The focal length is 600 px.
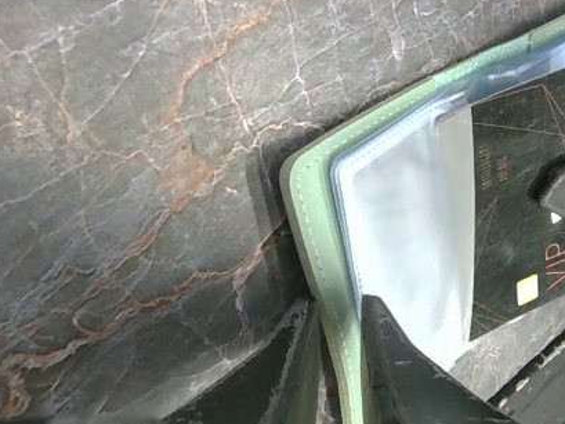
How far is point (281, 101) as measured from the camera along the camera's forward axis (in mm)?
130

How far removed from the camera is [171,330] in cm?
12.7

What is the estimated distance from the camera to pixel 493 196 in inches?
7.02

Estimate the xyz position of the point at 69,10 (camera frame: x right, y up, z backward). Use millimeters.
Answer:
(-33, 32, -99)

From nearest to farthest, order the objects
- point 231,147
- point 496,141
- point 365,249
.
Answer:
1. point 231,147
2. point 365,249
3. point 496,141

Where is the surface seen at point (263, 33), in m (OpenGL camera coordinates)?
(-0.004, 0.036, -0.123)

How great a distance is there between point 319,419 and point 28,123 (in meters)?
0.112

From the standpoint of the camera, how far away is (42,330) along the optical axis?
4.28 inches

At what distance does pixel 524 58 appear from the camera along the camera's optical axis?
183 mm

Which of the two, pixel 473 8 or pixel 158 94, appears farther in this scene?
pixel 473 8

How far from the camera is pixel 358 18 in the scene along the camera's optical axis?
0.455 ft

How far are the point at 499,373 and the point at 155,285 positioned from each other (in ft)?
0.569

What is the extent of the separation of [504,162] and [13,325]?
138 millimetres

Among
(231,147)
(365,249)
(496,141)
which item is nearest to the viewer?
(231,147)

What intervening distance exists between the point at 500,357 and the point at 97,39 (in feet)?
0.657

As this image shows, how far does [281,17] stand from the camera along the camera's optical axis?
0.125m

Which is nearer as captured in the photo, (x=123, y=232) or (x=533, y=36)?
(x=123, y=232)

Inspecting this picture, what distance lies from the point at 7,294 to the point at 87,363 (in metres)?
0.021

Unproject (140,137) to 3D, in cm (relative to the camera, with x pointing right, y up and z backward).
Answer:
(-2.5, 1.3, -11.2)

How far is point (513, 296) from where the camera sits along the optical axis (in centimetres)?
19.9

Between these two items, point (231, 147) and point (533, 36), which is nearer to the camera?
point (231, 147)

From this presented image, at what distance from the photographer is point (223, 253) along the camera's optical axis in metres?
0.130
